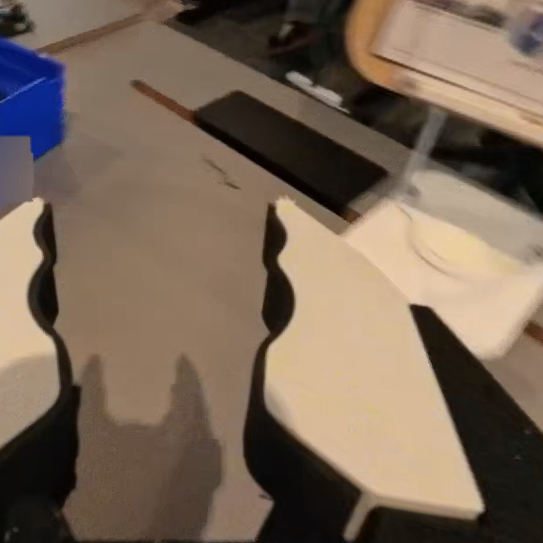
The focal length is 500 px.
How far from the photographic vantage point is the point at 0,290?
0.275 ft

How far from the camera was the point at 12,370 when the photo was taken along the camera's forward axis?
7.1cm

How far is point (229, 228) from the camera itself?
0.539 metres

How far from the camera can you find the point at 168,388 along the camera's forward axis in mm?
405

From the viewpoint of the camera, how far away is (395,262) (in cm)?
54.4

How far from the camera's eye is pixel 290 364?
0.083 meters

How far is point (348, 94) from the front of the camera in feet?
6.951

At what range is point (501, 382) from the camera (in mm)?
481

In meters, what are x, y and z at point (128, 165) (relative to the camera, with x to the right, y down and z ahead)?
(-0.180, -0.132, 0.574)

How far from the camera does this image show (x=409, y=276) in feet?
1.759
